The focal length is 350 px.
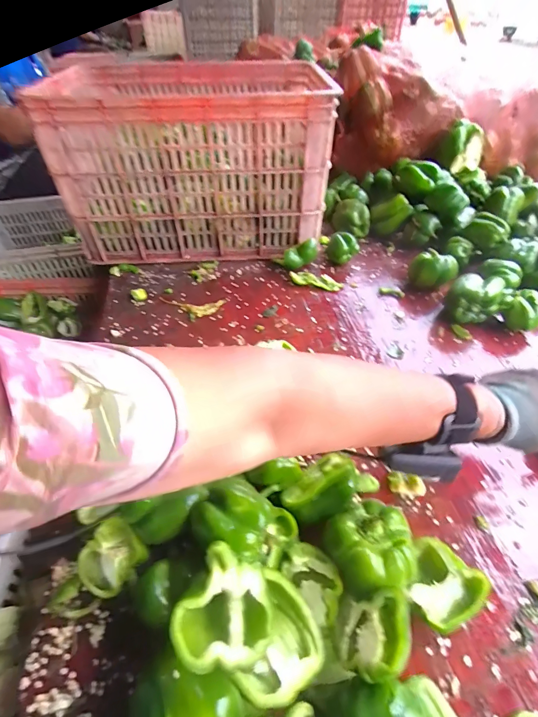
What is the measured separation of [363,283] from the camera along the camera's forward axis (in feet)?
2.236

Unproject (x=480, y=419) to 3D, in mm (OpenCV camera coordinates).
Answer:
(176, 51, 292)

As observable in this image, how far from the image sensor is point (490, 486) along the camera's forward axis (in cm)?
40.6

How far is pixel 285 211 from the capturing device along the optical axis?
655 mm

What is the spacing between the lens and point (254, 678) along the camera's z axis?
10.14 inches

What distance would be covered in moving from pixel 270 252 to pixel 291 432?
551 mm

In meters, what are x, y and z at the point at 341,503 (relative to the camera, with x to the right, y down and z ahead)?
(0.075, 0.150, 0.363)

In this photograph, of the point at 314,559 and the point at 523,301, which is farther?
the point at 523,301

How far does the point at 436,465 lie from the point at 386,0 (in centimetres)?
236.0

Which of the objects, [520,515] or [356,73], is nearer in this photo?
[520,515]

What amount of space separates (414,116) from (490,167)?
23.4 cm

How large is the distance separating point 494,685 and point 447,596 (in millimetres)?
73

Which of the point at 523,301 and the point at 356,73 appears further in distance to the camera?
the point at 356,73

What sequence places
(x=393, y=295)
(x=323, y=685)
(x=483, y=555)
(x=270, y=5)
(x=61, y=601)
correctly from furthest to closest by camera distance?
(x=270, y=5)
(x=393, y=295)
(x=483, y=555)
(x=61, y=601)
(x=323, y=685)

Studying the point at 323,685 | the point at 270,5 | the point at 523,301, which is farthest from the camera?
the point at 270,5

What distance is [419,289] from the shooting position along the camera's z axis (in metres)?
0.653

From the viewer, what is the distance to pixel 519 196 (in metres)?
0.692

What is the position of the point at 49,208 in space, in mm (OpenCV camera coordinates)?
(-626, -429, 1000)

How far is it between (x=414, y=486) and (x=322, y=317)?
0.322 m

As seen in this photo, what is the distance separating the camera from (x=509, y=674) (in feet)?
0.971

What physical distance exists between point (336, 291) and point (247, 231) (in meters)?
0.209

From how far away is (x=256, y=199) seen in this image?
2.075 ft

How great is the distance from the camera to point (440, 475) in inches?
12.80
